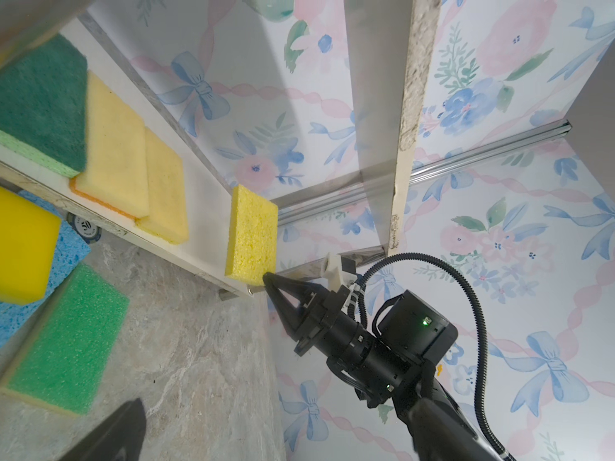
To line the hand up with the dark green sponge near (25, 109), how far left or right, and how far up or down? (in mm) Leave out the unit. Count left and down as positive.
[+174, -86]
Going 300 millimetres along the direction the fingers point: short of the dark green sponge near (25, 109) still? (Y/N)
N
